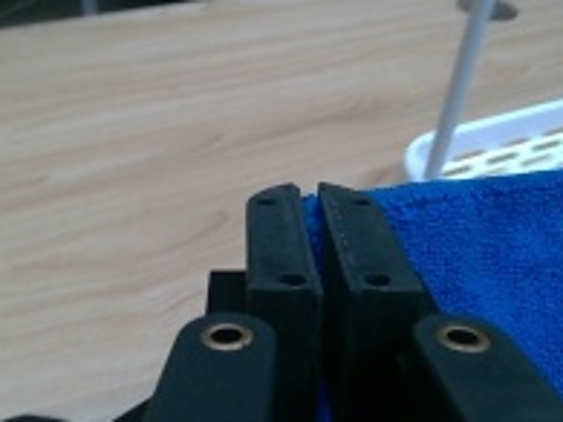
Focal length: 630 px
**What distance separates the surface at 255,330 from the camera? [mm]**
73

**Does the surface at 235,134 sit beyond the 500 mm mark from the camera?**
no

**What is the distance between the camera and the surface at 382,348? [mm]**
81

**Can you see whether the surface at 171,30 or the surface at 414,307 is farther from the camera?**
surface at 171,30

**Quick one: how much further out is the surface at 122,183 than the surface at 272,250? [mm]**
223

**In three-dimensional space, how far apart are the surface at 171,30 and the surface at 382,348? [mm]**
406

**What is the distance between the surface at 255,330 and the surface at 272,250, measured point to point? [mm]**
21

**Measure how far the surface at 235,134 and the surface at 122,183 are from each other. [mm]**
74

